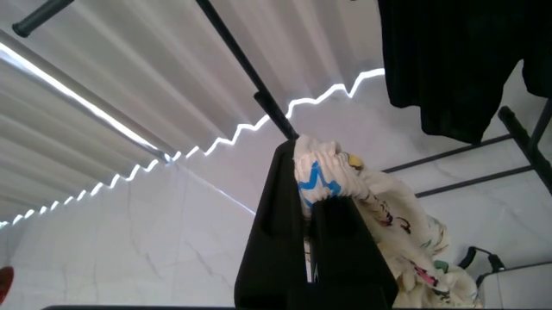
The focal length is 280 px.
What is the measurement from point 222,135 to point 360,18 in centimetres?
97.7

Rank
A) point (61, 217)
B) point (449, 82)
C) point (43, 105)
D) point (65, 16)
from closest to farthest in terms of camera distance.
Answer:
1. point (449, 82)
2. point (65, 16)
3. point (43, 105)
4. point (61, 217)

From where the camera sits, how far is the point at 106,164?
1.862m

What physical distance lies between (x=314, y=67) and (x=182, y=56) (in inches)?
24.75

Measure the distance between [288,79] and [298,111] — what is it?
211 millimetres

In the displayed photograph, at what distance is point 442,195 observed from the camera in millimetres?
1103

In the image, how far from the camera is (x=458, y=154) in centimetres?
114.6

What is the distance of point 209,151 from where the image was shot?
1743 millimetres

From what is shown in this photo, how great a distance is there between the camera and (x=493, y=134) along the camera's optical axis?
111.3 cm

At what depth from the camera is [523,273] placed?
0.708m

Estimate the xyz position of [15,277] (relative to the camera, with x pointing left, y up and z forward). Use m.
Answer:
(1.855, -0.879, 2.032)

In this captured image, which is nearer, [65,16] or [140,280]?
[65,16]

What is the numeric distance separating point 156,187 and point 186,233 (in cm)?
44.0

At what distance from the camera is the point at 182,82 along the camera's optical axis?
137.8 centimetres

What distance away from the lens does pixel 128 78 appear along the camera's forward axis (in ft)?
4.346

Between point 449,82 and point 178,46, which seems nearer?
point 449,82

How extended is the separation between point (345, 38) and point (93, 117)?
135.8 centimetres

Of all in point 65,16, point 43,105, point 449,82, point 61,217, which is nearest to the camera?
point 449,82

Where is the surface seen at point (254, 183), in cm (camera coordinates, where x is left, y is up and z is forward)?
(9.2, -14.7, 151.1)

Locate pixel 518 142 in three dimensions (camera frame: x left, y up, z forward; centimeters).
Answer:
(-93.9, 5.3, 105.6)

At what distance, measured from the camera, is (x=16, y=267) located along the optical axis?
2076mm

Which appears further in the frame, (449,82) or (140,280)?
(140,280)

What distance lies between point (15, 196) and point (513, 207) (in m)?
2.948
